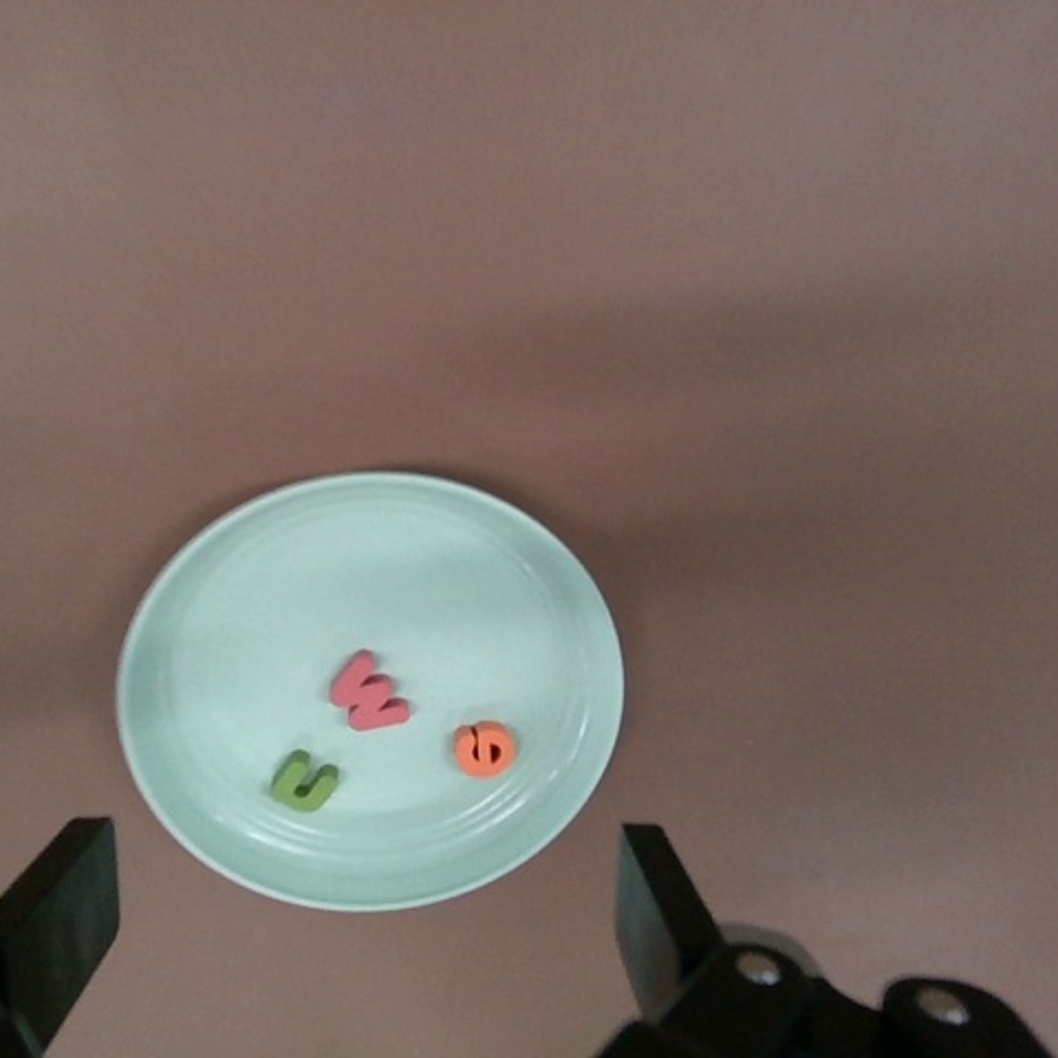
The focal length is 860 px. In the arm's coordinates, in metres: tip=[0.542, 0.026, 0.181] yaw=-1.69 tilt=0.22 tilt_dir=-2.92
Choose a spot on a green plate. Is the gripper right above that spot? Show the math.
Green plate: pixel (417, 571)
Where the gripper would land: (362, 539)
Error right in the picture ≈ 0.021 m
Error up in the picture ≈ -0.016 m
Picture right, in the arm's axes = (cos(yaw), sin(yaw)) = (cos(-1.69), sin(-1.69)) = (-0.119, -0.993)
Picture up, in the arm's axes = (-sin(yaw), cos(yaw)) = (0.993, -0.119)
Move = error right · picture right + error up · picture up = 0.021 · (-0.119, -0.993) + (-0.016) · (0.993, -0.119) = (-0.018, -0.019) m
Goal = tip + move = (0.542, 0.026) + (-0.018, -0.019) = (0.524, 0.007) m
Distance to move = √((-0.018)² + (-0.019)²) = 0.026 m
Lined up (within 0.02 m)? 0.026 ≥ 0.02, so no
